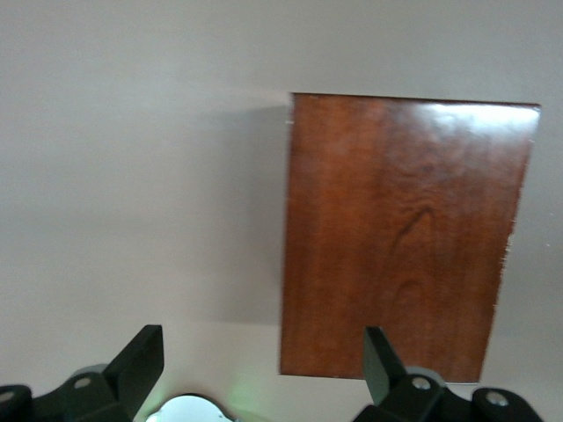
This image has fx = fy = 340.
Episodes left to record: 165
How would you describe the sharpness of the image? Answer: Slightly blurry
Can you tell how far the point at (34,347) is from the camera? Answer: I'd say 69.1 cm.
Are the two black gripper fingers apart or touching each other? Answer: Apart
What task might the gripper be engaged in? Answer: Possibly handling a flat panel
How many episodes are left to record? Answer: There are 165 episodes left to record.
How far from the point at (133,180) is the spot located at (404,233)? Answer: They're about 46.1 cm apart.
what depth is the spot located at (404,233) at Answer: Looks like 38.4 cm.
Would you say the point at (411,256) is behind the point at (133,180), depth-wise, from the camera's view? Yes or no? Answer: No
